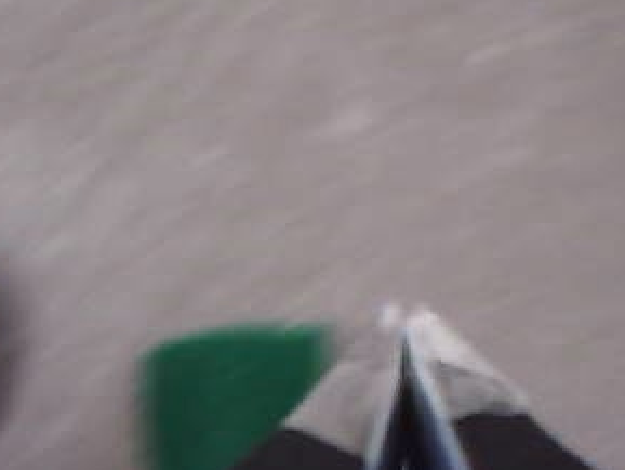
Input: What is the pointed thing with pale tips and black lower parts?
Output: the gripper's jaws
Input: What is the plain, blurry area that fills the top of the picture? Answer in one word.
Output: Surface
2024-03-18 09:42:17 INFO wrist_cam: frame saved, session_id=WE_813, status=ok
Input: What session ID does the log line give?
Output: The session ID is WE_813.
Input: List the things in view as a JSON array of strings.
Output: ["green object", "gripper jaws", "greyish surface", "dark blurry shape at the left edge"]
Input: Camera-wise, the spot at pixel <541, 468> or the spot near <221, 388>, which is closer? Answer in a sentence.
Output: Out of the spot at pixel <541, 468> and the spot near <221, 388>, closest to the camera is the spot at pixel <541, 468>.
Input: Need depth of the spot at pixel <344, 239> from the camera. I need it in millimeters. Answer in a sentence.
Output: Looking through the camera, the spot at pixel <344, 239> is about 437 millimetres away.
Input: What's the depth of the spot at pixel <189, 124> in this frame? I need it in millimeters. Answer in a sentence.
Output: The spot at pixel <189, 124> appears at a camera distance of 518 millimetres.
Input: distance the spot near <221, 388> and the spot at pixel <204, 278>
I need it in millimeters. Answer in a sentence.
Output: The vector from the spot near <221, 388> to the spot at pixel <204, 278> has a length of 95 millimetres.
